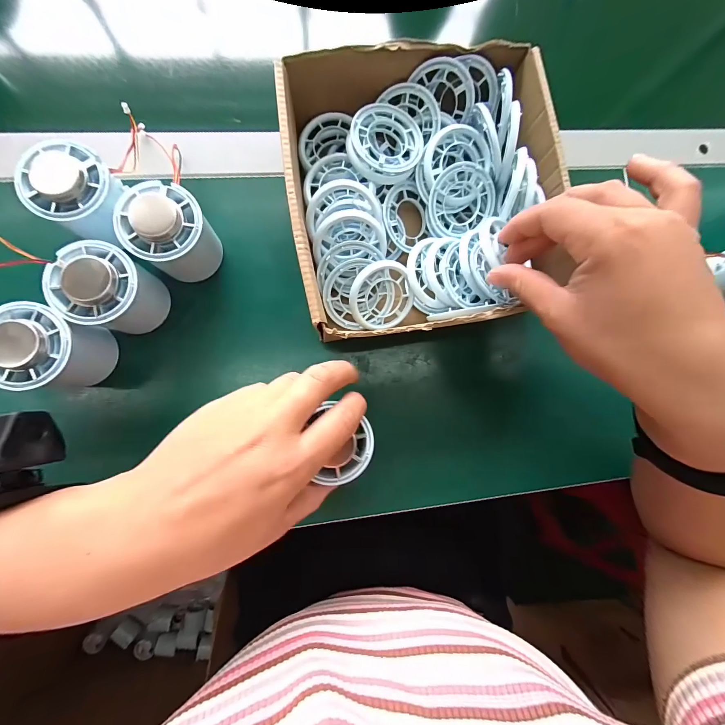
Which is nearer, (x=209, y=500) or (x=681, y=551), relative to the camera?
(x=209, y=500)

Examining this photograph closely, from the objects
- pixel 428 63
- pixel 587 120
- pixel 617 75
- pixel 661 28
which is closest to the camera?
pixel 428 63

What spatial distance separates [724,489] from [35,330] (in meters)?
0.408

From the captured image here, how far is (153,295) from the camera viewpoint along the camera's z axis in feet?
0.808

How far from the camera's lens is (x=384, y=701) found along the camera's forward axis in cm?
16.9

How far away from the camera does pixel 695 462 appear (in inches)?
6.61

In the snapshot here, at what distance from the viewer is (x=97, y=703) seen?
0.778 metres

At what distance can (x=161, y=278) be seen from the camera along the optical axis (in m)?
0.246

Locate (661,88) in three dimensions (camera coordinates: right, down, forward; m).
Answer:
(0.605, -0.555, 0.637)

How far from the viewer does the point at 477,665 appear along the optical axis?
0.616ft

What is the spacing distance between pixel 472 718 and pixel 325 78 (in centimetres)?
40.9

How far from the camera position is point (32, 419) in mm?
160

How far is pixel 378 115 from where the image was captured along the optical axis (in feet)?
0.810

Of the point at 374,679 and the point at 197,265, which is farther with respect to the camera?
the point at 197,265

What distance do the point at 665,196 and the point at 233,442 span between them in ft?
0.888

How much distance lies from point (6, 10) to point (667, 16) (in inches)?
53.45

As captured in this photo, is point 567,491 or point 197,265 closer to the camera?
point 197,265

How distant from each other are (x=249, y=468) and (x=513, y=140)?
0.286m

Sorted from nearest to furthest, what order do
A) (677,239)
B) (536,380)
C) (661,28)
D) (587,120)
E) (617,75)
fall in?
(677,239) → (536,380) → (661,28) → (617,75) → (587,120)

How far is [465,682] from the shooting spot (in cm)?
17.9

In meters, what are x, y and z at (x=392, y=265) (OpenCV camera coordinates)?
(0.024, -0.077, 0.248)

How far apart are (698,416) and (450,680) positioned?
19.4cm

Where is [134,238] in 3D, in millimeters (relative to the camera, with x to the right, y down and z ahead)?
(-152, -83, 210)
